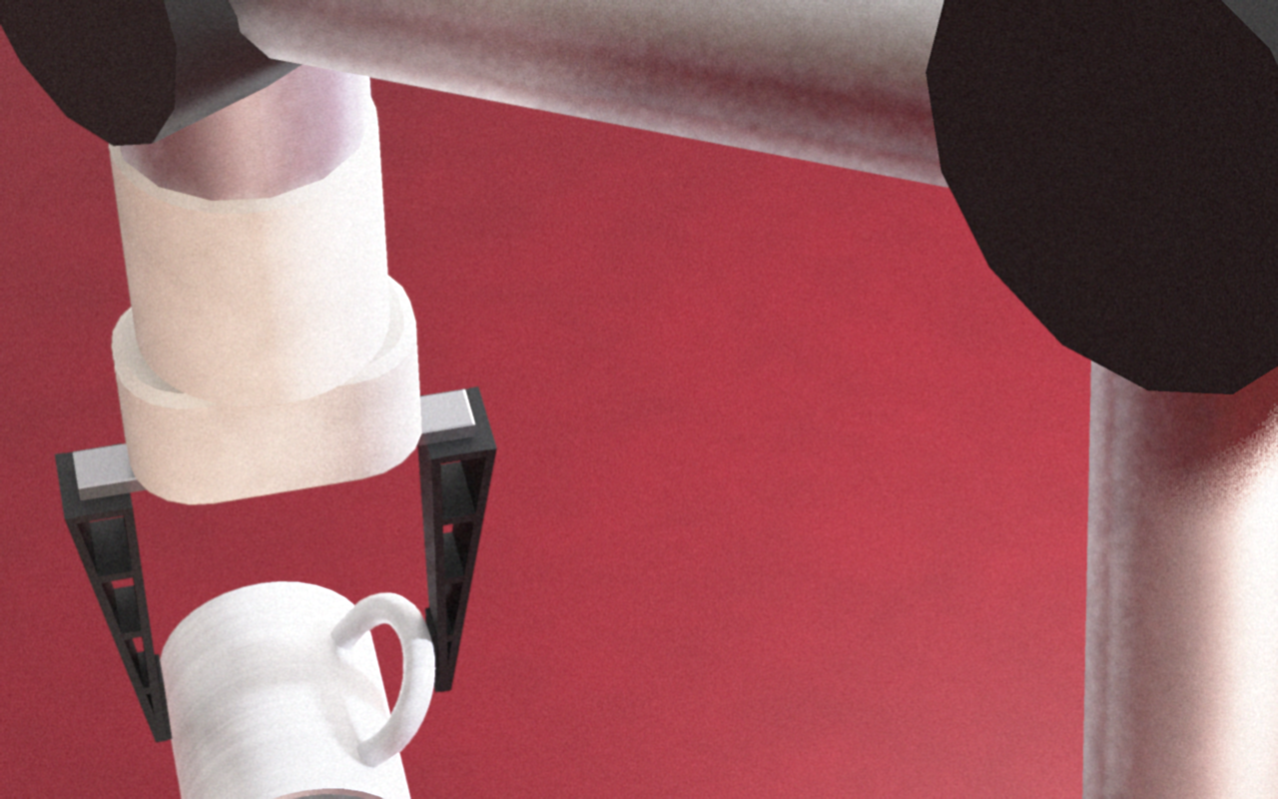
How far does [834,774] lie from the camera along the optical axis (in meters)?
1.50

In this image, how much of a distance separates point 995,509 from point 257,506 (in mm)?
397

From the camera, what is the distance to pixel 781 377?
1.75 m

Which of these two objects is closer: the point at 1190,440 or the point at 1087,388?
the point at 1190,440

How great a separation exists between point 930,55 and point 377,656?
102.9cm

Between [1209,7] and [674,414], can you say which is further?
[674,414]

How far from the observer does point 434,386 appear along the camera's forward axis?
175.7 cm

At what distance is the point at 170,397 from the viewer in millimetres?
900

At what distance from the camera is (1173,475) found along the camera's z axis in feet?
2.00

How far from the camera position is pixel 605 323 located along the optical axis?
179.9 cm

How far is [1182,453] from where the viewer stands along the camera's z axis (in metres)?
0.60

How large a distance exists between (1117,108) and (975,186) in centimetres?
4.5

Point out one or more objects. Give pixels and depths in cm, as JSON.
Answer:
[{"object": "mug", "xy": [293, 695], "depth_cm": 102.5}]

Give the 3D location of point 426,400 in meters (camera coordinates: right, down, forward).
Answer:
(-0.066, 0.000, 0.964)

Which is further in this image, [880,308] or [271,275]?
[880,308]

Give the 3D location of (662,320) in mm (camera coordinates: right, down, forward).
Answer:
(14, -46, 1799)

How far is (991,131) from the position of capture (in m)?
0.58

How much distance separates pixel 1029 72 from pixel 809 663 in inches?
39.85
